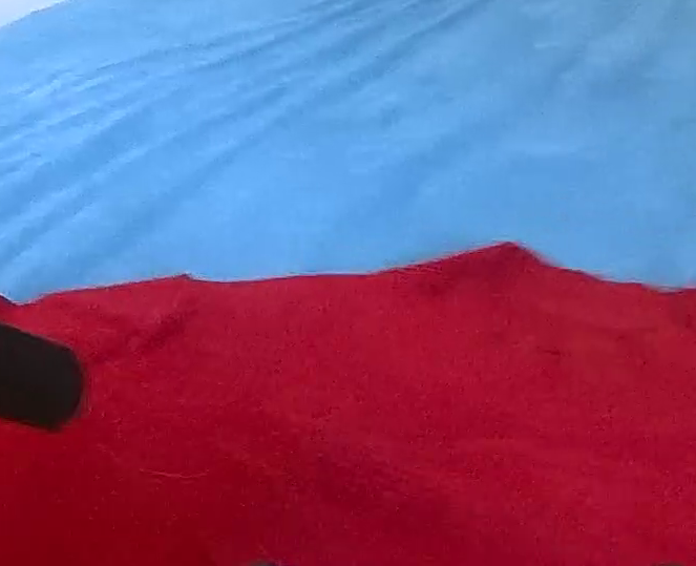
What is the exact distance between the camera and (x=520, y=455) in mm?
247

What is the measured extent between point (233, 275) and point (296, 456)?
0.135 m

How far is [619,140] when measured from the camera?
1.628ft

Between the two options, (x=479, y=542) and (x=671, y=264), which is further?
(x=671, y=264)

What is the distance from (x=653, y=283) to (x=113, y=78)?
1.704ft

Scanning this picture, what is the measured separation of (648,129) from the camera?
1.678 ft

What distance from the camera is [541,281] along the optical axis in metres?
0.334

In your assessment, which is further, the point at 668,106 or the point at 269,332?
the point at 668,106

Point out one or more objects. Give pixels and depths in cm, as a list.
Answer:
- bed (451,93): 57.8 cm

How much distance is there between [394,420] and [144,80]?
49.0 cm

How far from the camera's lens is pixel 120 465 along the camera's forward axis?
0.261 meters

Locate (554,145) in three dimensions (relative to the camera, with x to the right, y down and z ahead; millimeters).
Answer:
(130, -92, 489)

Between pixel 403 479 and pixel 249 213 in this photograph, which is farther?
pixel 249 213

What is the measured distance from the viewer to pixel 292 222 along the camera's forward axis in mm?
417

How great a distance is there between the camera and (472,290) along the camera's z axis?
33.2 centimetres

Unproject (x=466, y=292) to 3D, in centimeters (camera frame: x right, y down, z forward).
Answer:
(5.0, 0.4, 33.1)

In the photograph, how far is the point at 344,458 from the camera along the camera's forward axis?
0.255m

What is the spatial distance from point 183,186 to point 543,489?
0.313m
